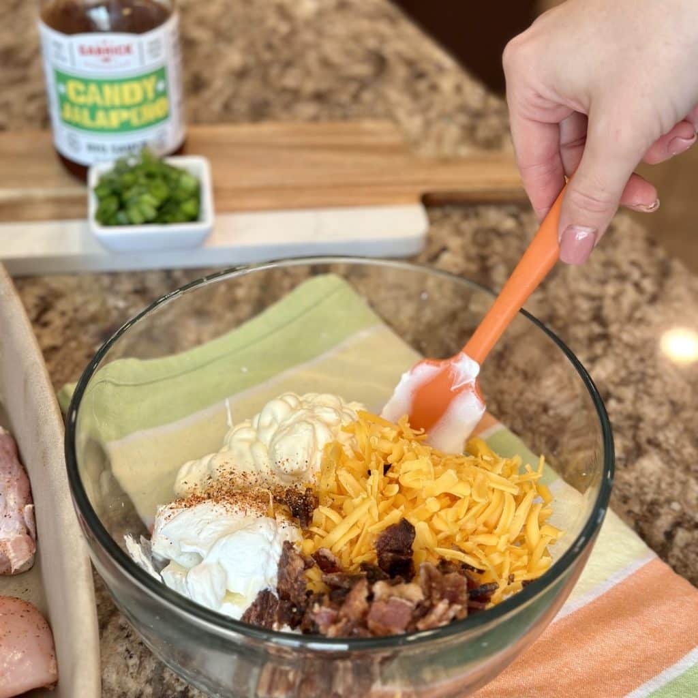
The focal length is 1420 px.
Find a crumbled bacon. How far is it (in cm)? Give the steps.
Pixel: (371, 592)
Edges: (253, 603), (496, 584)
Size in the image = √((496 - 253)² + (603 - 584)²) = 244 px
Physical size ≈ 9.5 cm
Depth = focal length · physical size / size in the image = 1420 · 9.5 / 244 = 55.3 cm
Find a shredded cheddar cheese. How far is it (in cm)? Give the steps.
Pixel: (434, 504)
Edges: (319, 478), (559, 533)
Size in the image = √((559 - 319)² + (533 - 478)²) = 246 px
Physical size ≈ 10.4 cm
Depth = focal length · physical size / size in the image = 1420 · 10.4 / 246 = 60.0 cm
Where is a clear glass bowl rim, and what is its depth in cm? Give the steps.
Pixel: (324, 641)
Edges: (69, 465), (605, 503)
Size in the image = √((605 - 69)² + (503 - 465)²) = 537 px
Physical size ≈ 20.3 cm
Depth = focal length · physical size / size in the image = 1420 · 20.3 / 537 = 53.7 cm
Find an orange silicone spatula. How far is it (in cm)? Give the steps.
Pixel: (458, 375)
Edges: (420, 428), (562, 189)
Size in the image = √((562 - 420)² + (428 - 189)²) = 278 px
Physical size ≈ 13.0 cm
Depth = focal length · physical size / size in the image = 1420 · 13.0 / 278 = 66.4 cm
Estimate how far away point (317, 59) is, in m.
1.058
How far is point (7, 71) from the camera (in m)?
1.014
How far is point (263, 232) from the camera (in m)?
0.849
